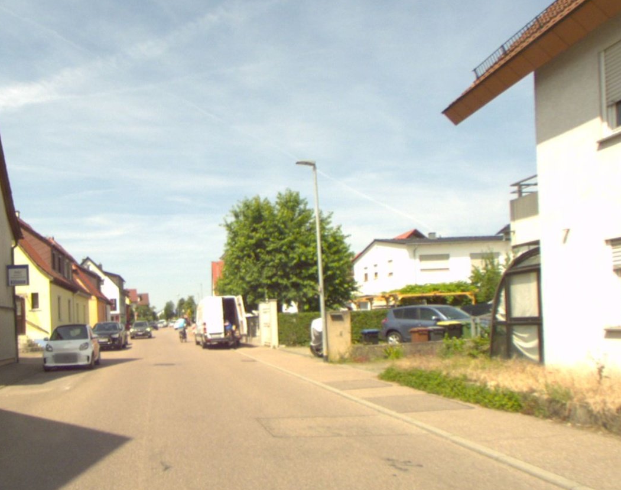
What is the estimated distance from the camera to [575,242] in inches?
382

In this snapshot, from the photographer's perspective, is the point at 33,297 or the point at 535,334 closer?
the point at 535,334

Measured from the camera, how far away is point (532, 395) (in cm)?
861

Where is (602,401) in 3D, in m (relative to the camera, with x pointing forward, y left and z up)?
(7.77, -3.47, -2.02)

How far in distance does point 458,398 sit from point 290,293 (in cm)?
1895

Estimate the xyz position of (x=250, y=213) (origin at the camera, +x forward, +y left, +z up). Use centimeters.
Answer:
(2950, 339, 170)

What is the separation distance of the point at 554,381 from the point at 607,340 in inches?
33.9

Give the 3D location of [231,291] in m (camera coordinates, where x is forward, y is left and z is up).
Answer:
(30.71, 4.58, -2.61)

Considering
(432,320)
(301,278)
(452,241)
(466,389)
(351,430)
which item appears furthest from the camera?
(452,241)

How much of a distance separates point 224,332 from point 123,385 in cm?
1387

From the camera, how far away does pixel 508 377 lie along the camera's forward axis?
31.8 feet

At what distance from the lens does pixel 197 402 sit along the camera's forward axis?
1010 cm

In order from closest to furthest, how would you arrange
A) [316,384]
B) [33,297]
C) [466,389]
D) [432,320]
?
[466,389] < [316,384] < [432,320] < [33,297]

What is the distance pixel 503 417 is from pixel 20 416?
7.82 m

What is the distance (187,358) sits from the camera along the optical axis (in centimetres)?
2118

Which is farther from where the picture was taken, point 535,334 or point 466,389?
point 535,334

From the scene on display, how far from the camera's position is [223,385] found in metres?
12.7

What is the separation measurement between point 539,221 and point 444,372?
3158 mm

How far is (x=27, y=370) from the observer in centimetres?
1636

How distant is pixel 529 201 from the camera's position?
37.6ft

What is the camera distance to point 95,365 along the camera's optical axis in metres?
16.4

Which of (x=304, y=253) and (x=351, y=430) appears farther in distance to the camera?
(x=304, y=253)

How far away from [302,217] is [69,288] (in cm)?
1451
